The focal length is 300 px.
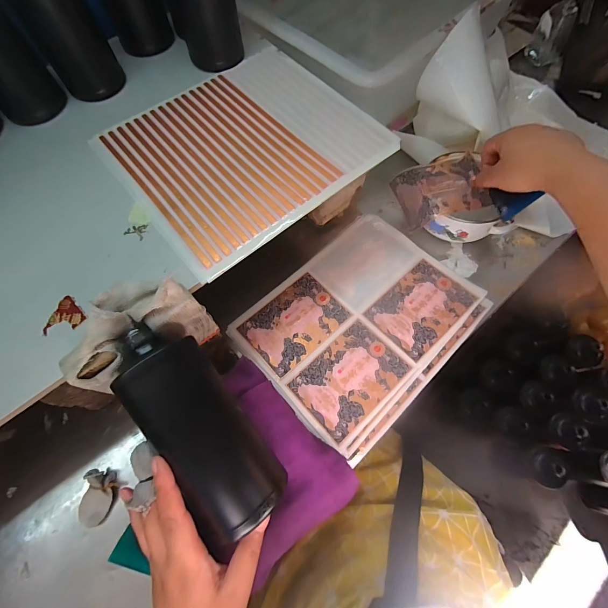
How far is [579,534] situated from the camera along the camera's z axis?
0.706 metres

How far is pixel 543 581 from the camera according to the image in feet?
2.231

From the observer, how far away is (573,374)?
67.0 cm

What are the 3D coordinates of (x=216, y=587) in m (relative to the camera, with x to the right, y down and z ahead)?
(-0.070, 0.226, 0.239)

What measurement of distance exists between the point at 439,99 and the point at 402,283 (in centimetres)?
28.4

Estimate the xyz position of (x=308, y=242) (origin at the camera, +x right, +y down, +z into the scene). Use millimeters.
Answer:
(7, -101, 493)

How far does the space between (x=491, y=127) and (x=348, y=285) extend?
0.303 meters

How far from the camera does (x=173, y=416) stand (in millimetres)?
263

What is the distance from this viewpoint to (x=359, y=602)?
0.303 meters

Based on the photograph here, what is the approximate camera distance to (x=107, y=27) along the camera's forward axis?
43.1 centimetres

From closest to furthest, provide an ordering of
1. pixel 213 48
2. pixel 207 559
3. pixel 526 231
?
1. pixel 207 559
2. pixel 213 48
3. pixel 526 231

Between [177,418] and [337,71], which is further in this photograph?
[337,71]

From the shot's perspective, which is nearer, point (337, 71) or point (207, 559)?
point (207, 559)

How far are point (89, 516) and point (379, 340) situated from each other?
39.1 centimetres

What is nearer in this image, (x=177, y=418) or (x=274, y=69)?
(x=177, y=418)

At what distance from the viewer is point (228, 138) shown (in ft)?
1.265

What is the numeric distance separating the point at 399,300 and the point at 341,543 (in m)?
0.313

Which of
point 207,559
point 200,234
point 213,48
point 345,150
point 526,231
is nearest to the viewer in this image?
point 207,559

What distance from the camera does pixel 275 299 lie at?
43.9 cm

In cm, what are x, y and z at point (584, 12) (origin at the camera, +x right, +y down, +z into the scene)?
(55.9, -58.2, 59.8)

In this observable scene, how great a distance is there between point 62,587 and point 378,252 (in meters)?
0.542

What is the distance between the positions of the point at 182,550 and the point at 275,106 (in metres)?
0.497

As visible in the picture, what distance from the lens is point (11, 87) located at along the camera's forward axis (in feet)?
1.215
